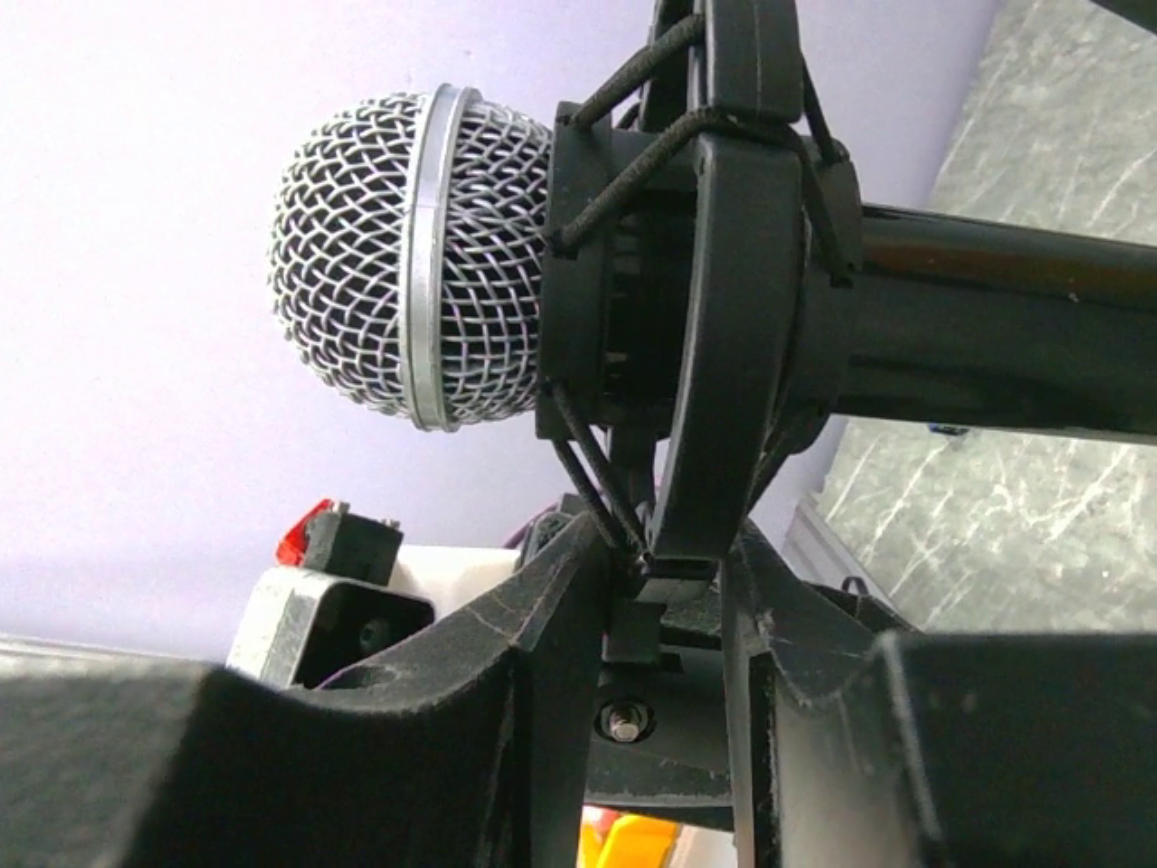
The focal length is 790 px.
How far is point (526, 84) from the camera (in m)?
0.64
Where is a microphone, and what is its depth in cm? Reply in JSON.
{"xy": [409, 221], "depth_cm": 10.6}
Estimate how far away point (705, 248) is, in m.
0.09
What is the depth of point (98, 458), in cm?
64.4
